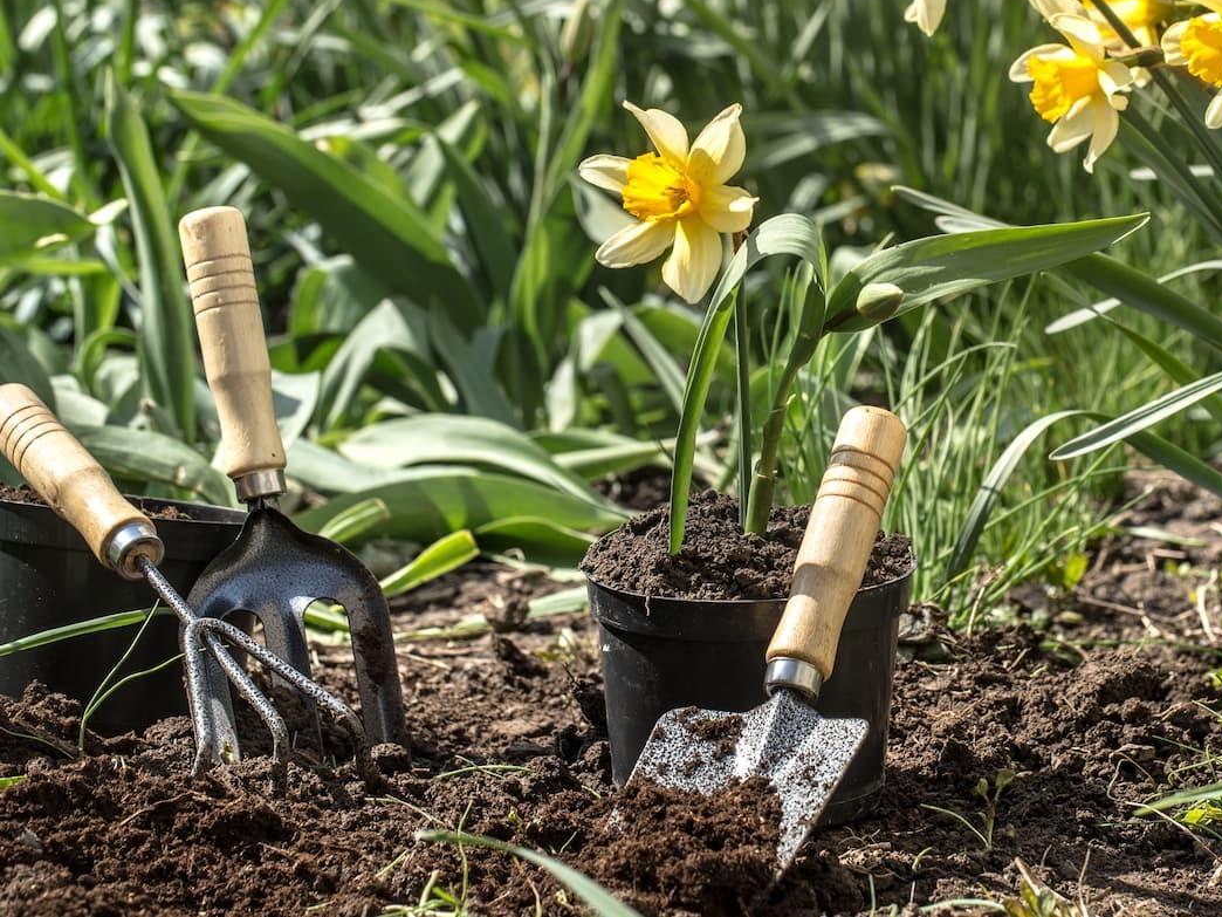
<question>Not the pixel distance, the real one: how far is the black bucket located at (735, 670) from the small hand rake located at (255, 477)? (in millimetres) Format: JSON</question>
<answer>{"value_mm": 258}</answer>
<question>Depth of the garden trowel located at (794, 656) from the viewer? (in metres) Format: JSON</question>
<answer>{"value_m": 0.955}</answer>
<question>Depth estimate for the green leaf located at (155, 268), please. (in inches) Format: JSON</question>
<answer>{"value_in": 57.8}</answer>
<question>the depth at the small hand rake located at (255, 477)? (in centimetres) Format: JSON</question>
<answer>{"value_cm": 107.9}</answer>
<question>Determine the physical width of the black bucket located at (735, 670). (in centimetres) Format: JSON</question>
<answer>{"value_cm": 13.4}</answer>
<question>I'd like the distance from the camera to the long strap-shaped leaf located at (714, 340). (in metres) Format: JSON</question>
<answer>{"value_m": 1.003}</answer>
